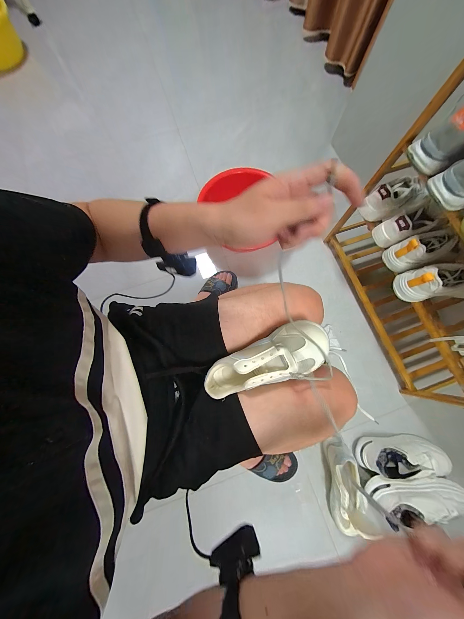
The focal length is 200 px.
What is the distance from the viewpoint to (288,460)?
0.702m

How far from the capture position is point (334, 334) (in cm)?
82.4

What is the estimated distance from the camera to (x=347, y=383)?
0.399m

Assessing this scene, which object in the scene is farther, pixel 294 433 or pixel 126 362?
pixel 294 433

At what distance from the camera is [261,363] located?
357mm

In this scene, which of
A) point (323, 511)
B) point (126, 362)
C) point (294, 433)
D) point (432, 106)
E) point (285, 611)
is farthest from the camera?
point (323, 511)

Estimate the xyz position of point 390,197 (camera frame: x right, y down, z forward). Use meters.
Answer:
(0.467, -0.331, 0.596)

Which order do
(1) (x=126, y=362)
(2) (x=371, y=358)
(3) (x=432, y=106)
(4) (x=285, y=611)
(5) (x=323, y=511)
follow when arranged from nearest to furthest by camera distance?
(4) (x=285, y=611)
(1) (x=126, y=362)
(3) (x=432, y=106)
(5) (x=323, y=511)
(2) (x=371, y=358)

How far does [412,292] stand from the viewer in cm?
56.5

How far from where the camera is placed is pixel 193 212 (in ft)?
0.804

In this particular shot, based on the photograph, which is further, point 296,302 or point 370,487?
point 370,487

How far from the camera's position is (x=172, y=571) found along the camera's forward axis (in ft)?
1.933

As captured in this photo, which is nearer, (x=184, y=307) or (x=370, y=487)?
(x=184, y=307)

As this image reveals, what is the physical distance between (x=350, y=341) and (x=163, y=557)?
3.125ft

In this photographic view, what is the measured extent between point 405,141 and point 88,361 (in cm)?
81.1

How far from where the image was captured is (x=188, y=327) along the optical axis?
44.0 centimetres

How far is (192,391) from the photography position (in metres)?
0.410

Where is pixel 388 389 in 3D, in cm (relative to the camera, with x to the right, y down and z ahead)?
(61.2, 31.3, 78.8)

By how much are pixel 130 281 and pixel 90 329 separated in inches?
25.20

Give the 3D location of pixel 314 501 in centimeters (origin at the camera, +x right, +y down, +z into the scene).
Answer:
(26.9, 62.4, 65.8)

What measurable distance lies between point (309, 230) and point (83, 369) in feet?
1.040

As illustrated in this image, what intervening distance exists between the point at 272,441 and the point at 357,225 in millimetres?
930

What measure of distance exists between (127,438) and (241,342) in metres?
0.243
